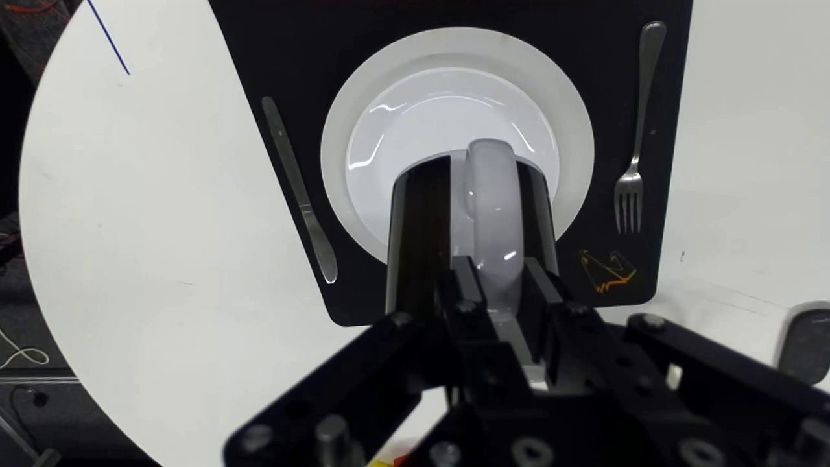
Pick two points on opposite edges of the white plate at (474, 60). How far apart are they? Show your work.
True size ~ 23.4 cm
Edges: (321, 158), (589, 119)
Size in the image = sqrt((589 - 321)**2 + (158 - 119)**2) = 271 px
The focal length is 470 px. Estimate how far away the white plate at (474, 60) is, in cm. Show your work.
Distance = focal length * true size / size in the image = 470 * 23.4 / 271 = 40.6 cm
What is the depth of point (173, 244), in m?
0.531
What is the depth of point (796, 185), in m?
0.441
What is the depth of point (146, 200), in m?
0.502
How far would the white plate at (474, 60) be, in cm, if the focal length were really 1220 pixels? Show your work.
Distance = focal length * true size / size in the image = 1220 * 23.4 / 271 = 105.3 cm
